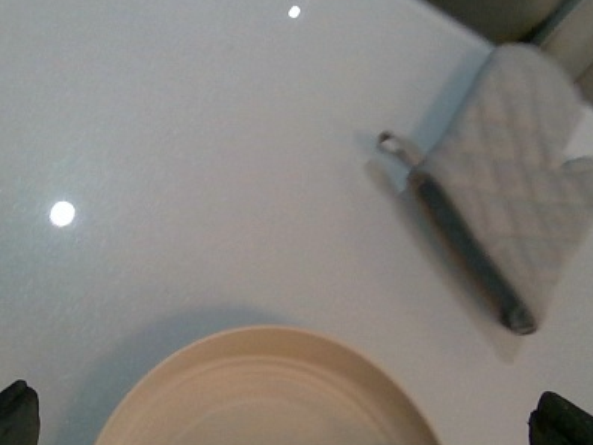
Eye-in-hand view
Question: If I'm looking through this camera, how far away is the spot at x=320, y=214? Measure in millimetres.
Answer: 419 mm

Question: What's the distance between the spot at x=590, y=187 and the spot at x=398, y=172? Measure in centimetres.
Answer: 18 cm

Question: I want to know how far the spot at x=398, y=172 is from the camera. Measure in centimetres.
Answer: 47 cm

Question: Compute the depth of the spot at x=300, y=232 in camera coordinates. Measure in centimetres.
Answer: 40 cm

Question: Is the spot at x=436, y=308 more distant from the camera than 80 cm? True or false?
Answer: false

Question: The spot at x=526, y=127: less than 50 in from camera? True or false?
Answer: true

